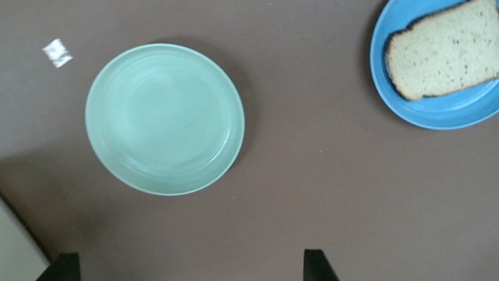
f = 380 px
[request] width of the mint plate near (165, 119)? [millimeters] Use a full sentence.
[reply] The span of the mint plate near (165, 119) from edge to edge is 202mm.
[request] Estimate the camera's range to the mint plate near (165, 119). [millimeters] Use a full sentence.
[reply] Relative to the camera, the mint plate near (165, 119) sits at a depth of 490mm.
